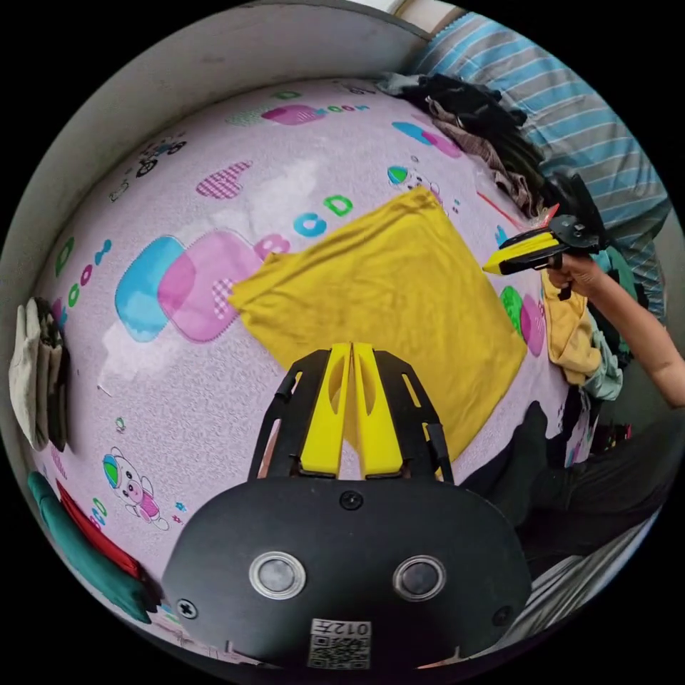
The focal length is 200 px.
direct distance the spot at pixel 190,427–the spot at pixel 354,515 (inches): 11.4
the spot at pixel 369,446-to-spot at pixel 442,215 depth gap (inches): 10.1
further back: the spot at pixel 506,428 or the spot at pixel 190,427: spot at pixel 506,428
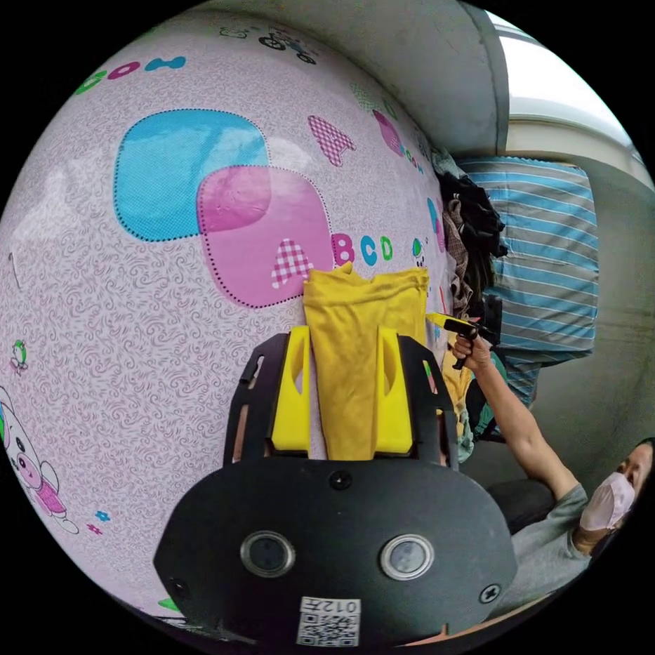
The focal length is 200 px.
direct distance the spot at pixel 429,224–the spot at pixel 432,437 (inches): 30.3
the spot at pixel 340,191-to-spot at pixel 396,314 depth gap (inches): 4.0
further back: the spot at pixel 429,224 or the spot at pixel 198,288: spot at pixel 429,224
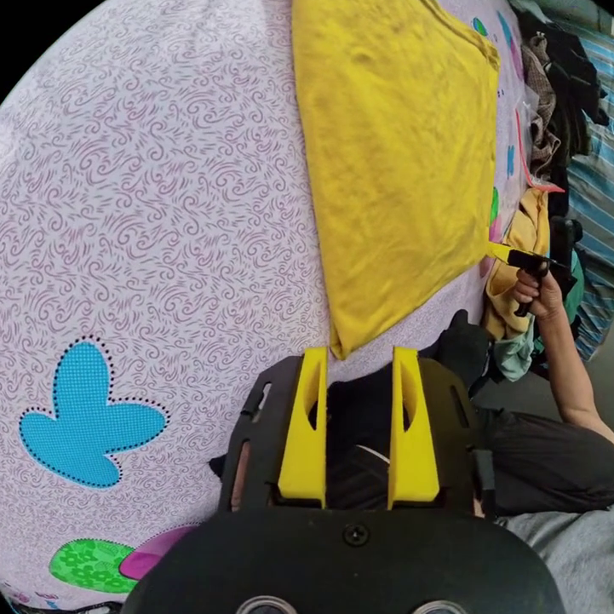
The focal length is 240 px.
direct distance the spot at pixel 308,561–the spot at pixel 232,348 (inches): 5.2
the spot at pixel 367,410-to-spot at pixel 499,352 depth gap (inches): 14.5
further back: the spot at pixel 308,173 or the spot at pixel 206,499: spot at pixel 206,499
